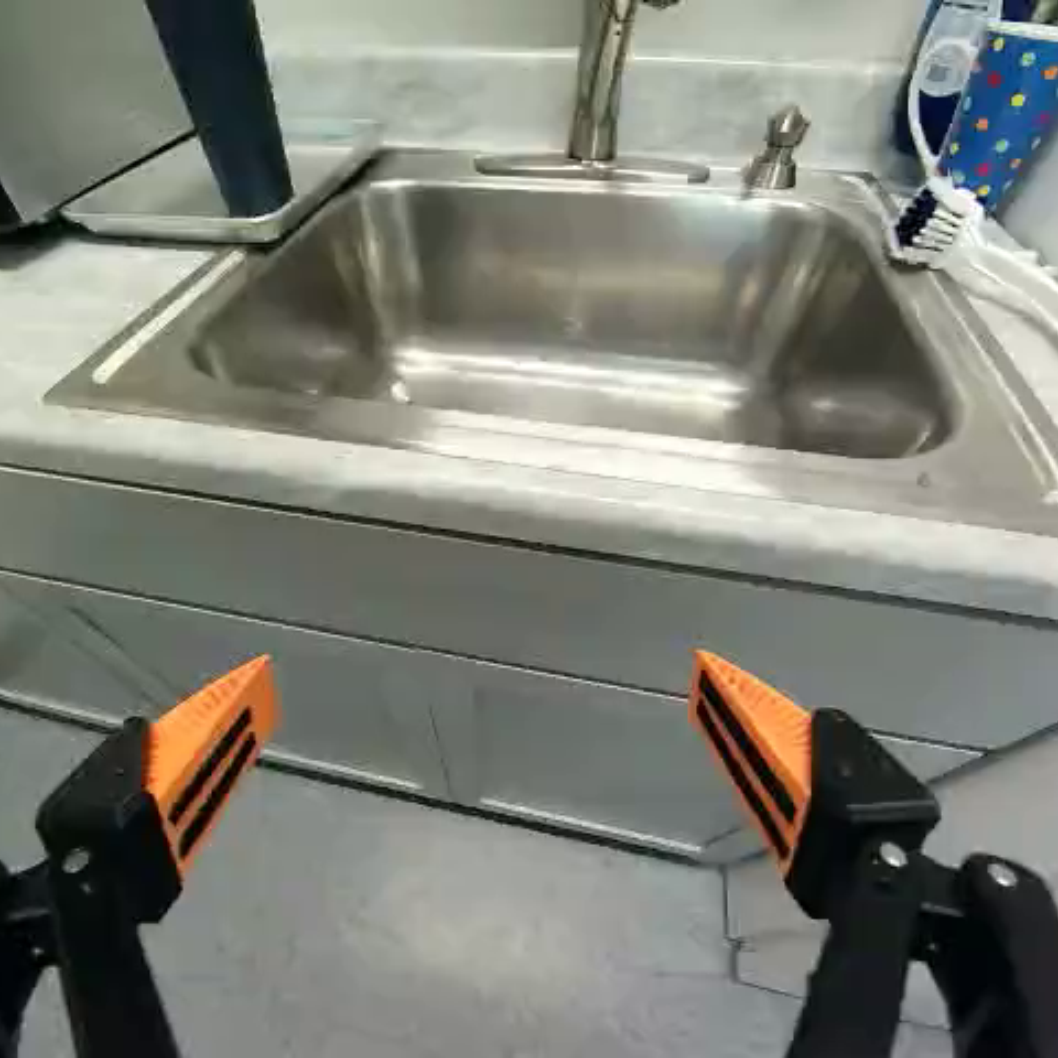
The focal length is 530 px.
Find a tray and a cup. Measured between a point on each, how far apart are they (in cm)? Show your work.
Tray: at (285, 219), depth ≈ 47.3 cm
Cup: at (221, 111), depth ≈ 46.0 cm
Gap across the image ≈ 10.6 cm
Depth gap = 47.3 - 46.0 = 1.3 cm
Total distance = sqrt(gap across the image^2 + depth gap^2) = sqrt(10.6^2 + 1.3^2) = 10.7 cm
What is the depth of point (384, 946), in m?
0.845
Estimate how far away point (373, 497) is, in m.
0.299
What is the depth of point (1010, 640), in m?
0.284
